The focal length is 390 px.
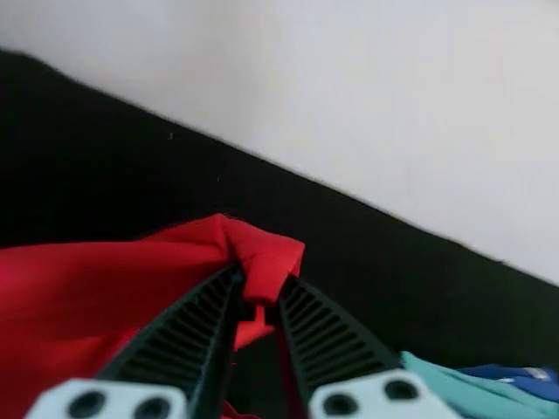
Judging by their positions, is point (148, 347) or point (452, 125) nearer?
point (148, 347)

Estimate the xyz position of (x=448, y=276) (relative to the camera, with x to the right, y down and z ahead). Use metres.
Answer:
(0.135, 0.057, 0.340)

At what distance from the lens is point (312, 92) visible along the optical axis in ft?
1.090

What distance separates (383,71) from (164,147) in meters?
0.193

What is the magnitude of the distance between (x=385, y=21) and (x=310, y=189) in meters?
0.146

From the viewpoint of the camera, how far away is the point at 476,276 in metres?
0.348

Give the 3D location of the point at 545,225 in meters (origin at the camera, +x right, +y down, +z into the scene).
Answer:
(0.233, 0.015, 0.363)

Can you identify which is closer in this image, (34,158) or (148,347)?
(148,347)

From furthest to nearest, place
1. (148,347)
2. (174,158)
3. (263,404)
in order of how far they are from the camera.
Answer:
(174,158)
(263,404)
(148,347)

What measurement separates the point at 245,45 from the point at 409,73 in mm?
132

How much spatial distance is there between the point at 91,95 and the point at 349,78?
22.7cm

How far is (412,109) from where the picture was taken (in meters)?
0.327

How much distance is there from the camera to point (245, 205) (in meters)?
0.329

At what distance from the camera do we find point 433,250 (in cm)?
35.1

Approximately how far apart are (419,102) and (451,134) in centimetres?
4.0

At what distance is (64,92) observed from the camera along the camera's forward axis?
0.345 metres

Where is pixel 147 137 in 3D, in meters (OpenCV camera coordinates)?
(-0.125, -0.063, 0.342)

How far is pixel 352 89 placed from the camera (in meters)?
0.326

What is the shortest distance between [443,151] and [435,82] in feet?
0.200

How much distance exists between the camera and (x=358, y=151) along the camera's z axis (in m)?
0.357

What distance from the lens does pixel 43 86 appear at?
1.122 feet

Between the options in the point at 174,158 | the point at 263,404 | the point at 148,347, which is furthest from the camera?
the point at 174,158
